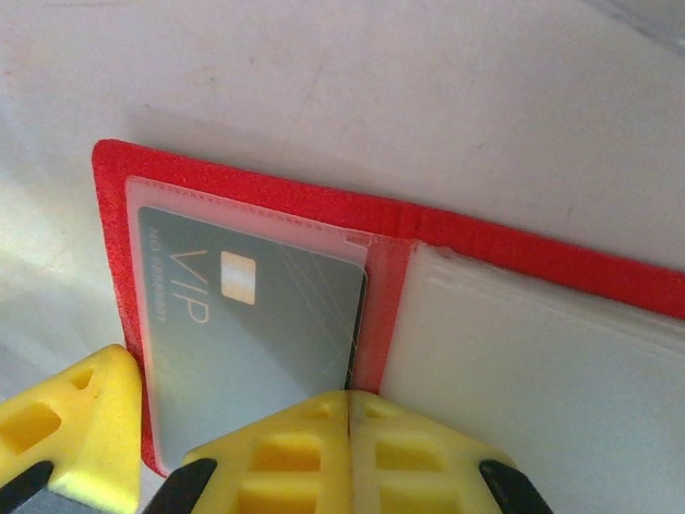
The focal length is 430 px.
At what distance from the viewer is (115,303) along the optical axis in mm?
131

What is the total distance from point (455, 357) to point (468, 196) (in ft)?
0.10

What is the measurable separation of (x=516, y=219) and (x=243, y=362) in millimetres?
67

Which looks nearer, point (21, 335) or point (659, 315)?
point (659, 315)

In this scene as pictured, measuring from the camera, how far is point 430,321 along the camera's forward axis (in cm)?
8.0

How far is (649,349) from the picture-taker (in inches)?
2.67

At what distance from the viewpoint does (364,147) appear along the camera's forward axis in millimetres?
78

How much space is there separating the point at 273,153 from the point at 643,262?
0.221 ft

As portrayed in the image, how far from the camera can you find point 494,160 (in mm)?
69

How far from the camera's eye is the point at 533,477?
0.278 feet

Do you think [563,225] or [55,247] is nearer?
[563,225]

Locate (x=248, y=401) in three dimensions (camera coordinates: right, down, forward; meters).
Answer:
(-0.023, 0.035, 0.105)

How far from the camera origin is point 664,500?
0.245 ft

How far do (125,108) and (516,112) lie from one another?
8.7cm

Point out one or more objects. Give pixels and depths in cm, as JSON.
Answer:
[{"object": "grey credit card marked VIP", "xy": [259, 325], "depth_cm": 9.4}]

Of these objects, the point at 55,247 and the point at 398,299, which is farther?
the point at 55,247

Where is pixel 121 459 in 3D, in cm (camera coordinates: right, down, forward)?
(-5.3, 4.9, 10.2)

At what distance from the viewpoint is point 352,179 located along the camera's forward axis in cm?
8.1
